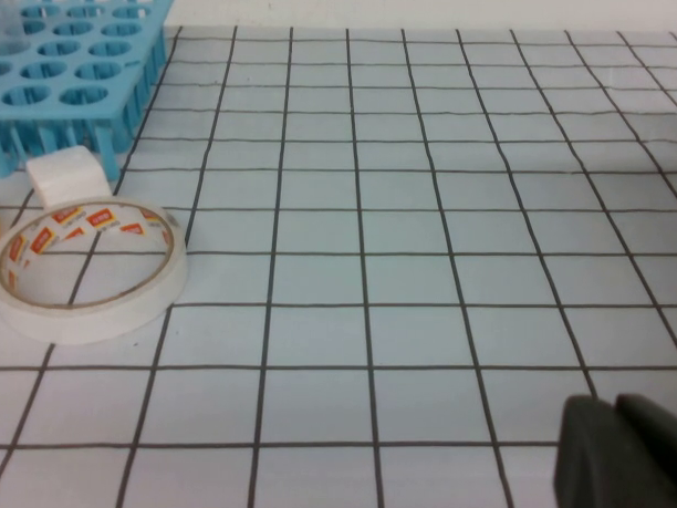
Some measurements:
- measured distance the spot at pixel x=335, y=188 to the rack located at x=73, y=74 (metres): 0.15
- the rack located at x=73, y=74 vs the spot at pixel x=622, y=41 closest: rack located at x=73, y=74
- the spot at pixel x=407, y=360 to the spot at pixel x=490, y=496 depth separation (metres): 0.05
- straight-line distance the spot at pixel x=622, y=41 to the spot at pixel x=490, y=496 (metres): 0.43
